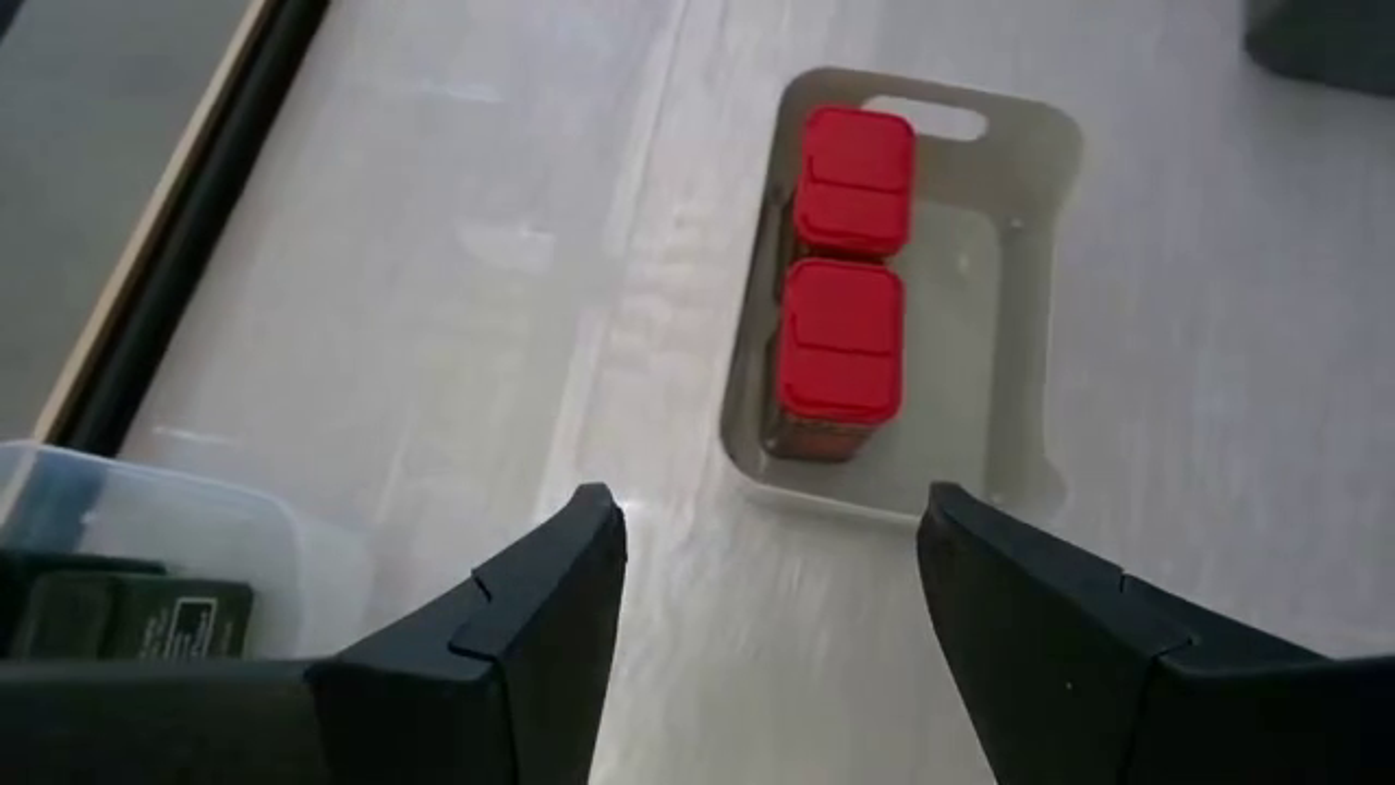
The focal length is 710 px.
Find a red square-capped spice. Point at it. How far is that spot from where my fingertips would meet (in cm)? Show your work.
Where the fingertips would meet: pixel (768, 524), depth ≈ 11.0 cm
Red square-capped spice: pixel (851, 216), depth ≈ 28.7 cm
Ahead = object depth - fingertip depth = 28.7 - 11.0 = 17.7 cm
Right of the fingertips ≈ 5.0 cm
Down from the fingertips ≈ -9.4 cm
Total distance = √(ahead² + right² + down²) = √(17.7² + 5.0² + (-9.4)²) = 20.7 cm
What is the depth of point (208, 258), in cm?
37.5
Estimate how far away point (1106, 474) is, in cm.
34.6
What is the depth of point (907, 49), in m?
0.417
